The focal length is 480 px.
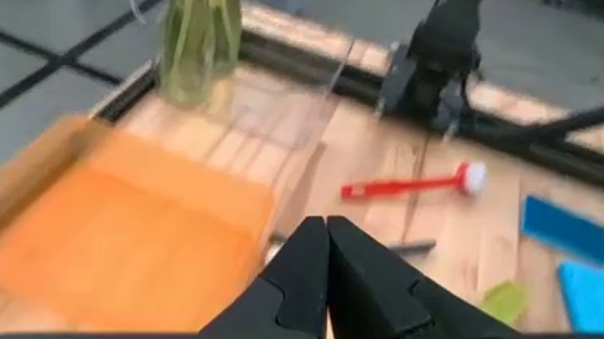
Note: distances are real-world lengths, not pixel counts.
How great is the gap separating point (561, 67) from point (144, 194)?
2.998 metres

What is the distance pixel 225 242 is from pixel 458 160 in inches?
14.24

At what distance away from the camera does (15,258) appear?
1.486 feet

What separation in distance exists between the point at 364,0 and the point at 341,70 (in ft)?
7.852

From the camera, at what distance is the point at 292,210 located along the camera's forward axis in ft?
1.855

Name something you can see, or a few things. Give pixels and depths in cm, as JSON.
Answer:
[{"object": "table", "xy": [481, 243], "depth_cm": 58.6}, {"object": "orange tray", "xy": [104, 207], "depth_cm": 51.4}, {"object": "red brush", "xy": [409, 184], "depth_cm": 61.0}]

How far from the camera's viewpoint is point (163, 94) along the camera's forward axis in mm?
661

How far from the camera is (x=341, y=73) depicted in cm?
77.2

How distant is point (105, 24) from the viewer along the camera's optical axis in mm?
2283

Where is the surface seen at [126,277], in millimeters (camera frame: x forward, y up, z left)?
(463, -105, 171)

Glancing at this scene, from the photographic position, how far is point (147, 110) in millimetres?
639

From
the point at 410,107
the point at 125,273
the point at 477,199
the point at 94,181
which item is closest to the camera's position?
the point at 125,273

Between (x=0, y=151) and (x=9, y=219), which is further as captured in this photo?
(x=0, y=151)

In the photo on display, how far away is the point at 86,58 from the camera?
6.776 ft

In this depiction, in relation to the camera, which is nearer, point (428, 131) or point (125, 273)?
point (125, 273)

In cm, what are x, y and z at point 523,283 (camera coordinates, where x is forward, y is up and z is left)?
(55.4, -12.9, -25.1)

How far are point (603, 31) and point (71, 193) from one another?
384.9 cm

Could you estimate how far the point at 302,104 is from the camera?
0.712 meters
